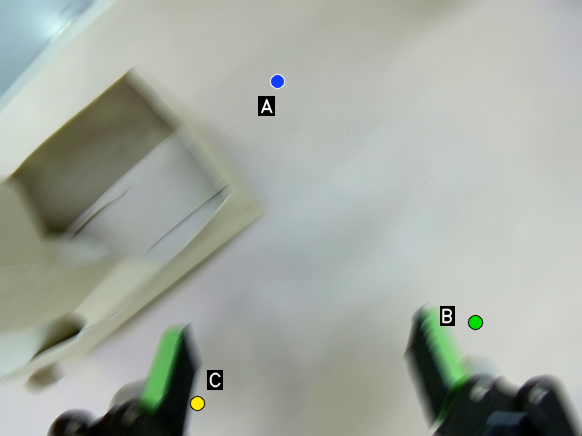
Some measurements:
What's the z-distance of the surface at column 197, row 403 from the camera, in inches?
roughly 9.3 inches
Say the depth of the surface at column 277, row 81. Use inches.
roughly 9.9 inches
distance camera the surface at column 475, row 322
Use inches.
roughly 8.7 inches
